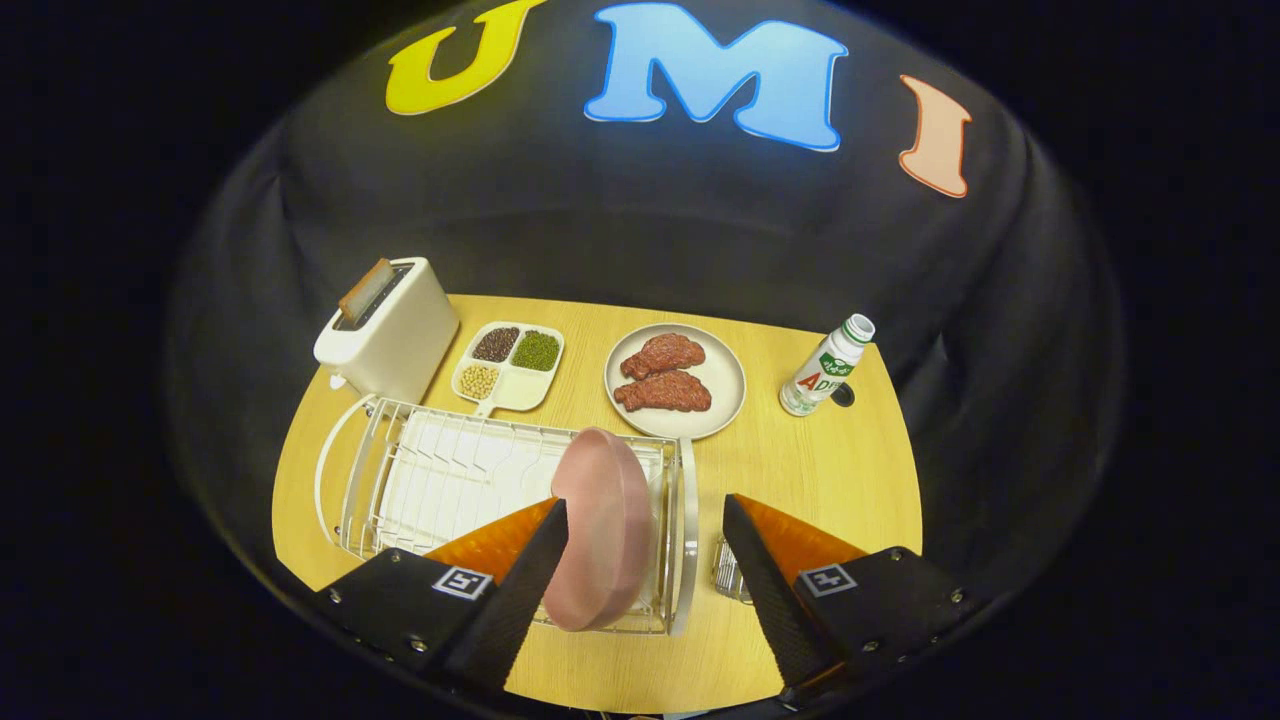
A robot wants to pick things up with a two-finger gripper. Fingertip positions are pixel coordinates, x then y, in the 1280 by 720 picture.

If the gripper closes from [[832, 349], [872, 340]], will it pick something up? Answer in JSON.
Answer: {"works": true}

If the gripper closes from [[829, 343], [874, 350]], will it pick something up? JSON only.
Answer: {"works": true}

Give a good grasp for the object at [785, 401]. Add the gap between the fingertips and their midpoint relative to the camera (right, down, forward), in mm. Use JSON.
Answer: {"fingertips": [[819, 331], [877, 351]], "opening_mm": 82, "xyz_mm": [226, -41, 319]}

